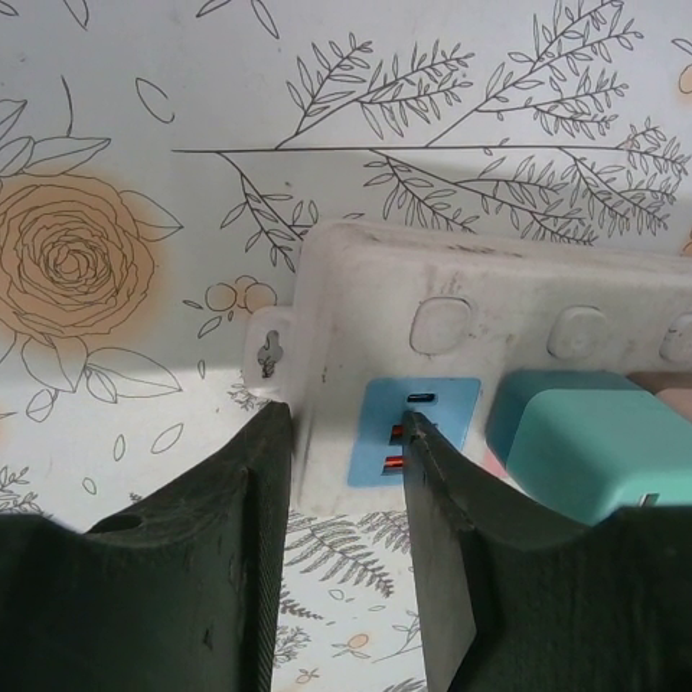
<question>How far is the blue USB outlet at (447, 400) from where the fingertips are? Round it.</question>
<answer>Approx. 3 cm.</answer>
